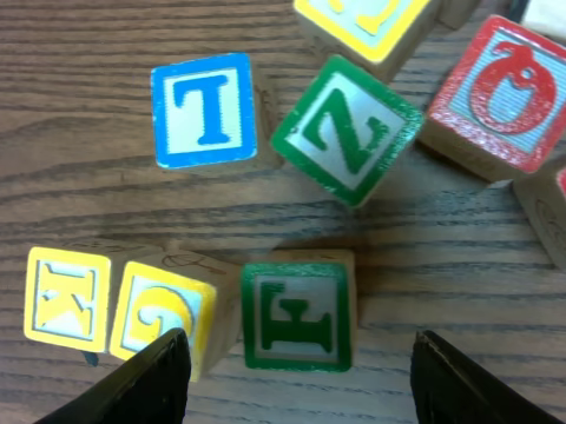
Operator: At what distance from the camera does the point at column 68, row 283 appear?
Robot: 118mm.
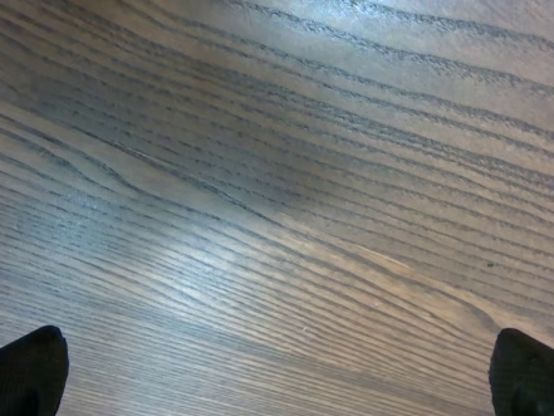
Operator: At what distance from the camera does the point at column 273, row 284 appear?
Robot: 193mm.
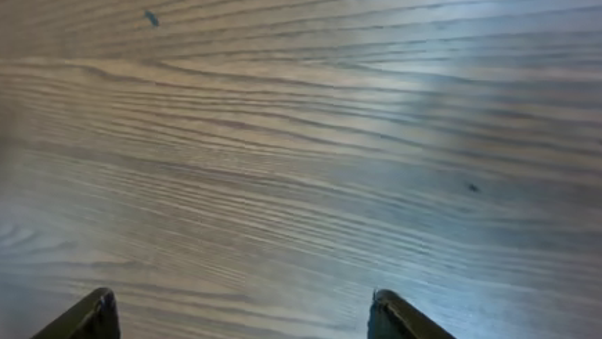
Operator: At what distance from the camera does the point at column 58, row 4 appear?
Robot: 321mm.
